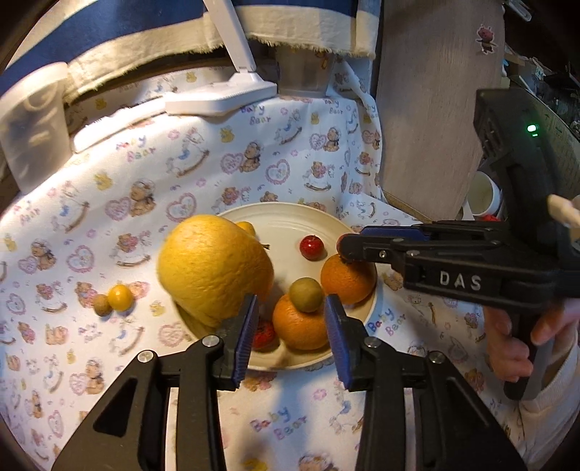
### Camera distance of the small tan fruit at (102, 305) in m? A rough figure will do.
0.16 m

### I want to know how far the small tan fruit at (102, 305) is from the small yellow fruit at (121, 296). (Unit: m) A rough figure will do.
0.03 m

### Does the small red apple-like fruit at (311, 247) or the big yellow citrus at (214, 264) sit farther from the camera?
the small red apple-like fruit

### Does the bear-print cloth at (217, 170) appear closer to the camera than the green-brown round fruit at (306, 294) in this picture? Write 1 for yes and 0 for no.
0

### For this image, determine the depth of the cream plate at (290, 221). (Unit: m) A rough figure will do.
0.27 m

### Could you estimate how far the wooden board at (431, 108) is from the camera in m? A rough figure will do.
0.24 m

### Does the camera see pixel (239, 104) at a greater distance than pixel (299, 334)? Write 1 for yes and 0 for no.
1

